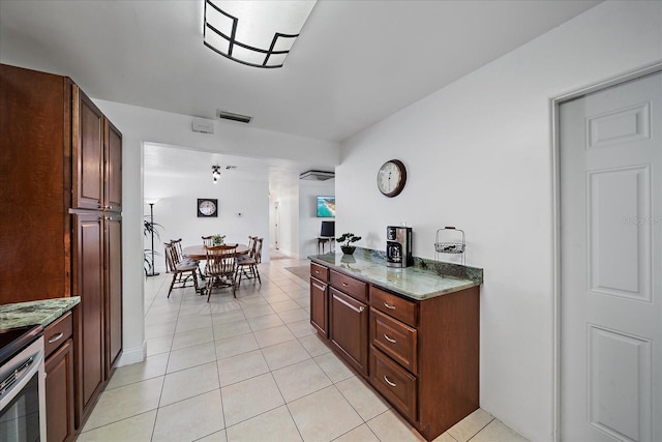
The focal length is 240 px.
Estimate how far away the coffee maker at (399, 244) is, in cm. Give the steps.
Edges: (399, 226), (399, 267)
Physical span ~ 38.8 cm
Span in the image = 267 - 226 = 41 px
Distance = focal length * physical span / span in the image = 240 * 38.8 / 41 = 227.1 cm
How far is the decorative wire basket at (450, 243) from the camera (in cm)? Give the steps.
Edges: (450, 226), (450, 261)
Physical span ~ 27.5 cm
Span in the image = 261 - 226 = 35 px
Distance = focal length * physical span / span in the image = 240 * 27.5 / 35 = 188.6 cm
